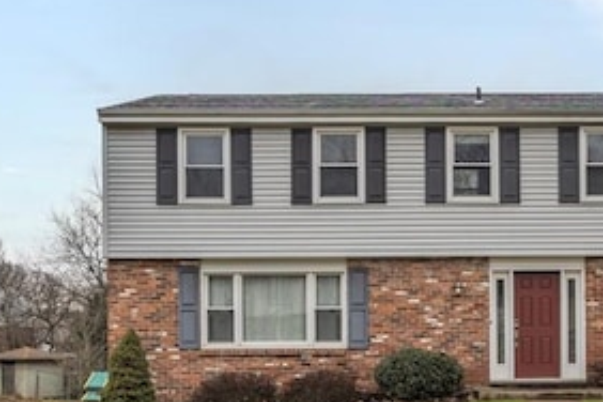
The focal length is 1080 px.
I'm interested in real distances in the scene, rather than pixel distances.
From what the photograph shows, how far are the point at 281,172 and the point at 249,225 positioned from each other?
1.19 metres

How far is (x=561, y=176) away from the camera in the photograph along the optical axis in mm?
20211

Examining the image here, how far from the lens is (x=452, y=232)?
20296mm

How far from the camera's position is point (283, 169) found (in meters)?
20.8

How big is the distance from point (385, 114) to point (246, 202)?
10.3 feet

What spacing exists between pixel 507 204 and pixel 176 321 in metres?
6.63

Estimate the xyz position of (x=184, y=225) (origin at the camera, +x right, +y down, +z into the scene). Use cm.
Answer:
(-218, 47, 2080)

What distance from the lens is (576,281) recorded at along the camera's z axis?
2008 centimetres

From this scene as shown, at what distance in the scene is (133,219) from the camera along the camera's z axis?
2087 cm

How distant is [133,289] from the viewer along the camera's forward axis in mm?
20799

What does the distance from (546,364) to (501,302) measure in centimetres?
143

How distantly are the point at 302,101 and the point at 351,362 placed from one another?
5.49 m

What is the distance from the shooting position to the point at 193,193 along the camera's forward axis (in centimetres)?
2091

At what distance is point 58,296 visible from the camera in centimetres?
6415

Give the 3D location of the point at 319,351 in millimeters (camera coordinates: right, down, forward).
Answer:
(353, 2829, 20355)

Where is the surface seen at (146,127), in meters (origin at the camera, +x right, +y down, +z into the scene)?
(-2.91, -1.39, 20.92)

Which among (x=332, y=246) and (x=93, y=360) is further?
(x=93, y=360)

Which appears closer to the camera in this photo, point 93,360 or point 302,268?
point 302,268

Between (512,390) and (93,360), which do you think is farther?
(93,360)

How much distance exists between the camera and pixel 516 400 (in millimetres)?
18249

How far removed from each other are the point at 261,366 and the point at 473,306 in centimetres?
413
